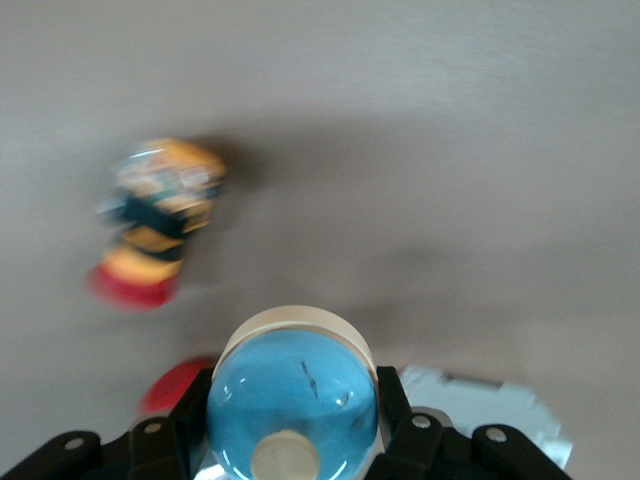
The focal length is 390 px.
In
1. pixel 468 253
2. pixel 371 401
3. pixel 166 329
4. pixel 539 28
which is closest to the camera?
pixel 371 401

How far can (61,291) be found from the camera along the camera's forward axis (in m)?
0.216

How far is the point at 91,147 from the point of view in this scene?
0.190 m

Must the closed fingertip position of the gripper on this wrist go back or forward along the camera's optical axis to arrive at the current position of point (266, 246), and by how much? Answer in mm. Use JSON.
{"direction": "forward", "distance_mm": 37}

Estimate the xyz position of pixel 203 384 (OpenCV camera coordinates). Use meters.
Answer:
(-0.043, 0.052, 0.139)

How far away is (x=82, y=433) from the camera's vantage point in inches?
4.18

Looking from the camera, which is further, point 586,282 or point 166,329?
point 166,329

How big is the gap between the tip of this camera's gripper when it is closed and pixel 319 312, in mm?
44

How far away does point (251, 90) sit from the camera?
178 mm

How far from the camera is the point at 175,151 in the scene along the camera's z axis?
0.172m

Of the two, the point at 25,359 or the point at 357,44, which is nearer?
the point at 357,44

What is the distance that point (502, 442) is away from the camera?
9.9cm

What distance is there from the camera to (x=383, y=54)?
17.0cm

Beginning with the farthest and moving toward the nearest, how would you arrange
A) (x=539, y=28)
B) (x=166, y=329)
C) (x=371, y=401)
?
1. (x=166, y=329)
2. (x=539, y=28)
3. (x=371, y=401)

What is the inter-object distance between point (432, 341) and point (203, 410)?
129 millimetres

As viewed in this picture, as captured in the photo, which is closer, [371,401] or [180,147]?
[371,401]

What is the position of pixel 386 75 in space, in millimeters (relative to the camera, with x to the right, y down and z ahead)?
(29, -74, 172)

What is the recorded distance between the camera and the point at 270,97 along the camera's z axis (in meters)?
0.178

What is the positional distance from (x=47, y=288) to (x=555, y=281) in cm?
27.5

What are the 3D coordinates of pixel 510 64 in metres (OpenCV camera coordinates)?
(0.082, -0.078, 0.168)

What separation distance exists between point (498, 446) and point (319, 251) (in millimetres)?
122

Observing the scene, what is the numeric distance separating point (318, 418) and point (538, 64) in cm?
16.9

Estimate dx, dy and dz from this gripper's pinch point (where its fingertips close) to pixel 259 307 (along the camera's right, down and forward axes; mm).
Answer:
(-24, -24, 48)

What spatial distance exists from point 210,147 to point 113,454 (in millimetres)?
133

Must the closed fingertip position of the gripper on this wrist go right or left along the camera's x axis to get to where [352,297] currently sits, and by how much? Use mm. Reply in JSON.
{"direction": "right", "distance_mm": 27}

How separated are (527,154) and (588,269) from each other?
0.226 ft

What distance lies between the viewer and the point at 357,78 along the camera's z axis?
0.174 m
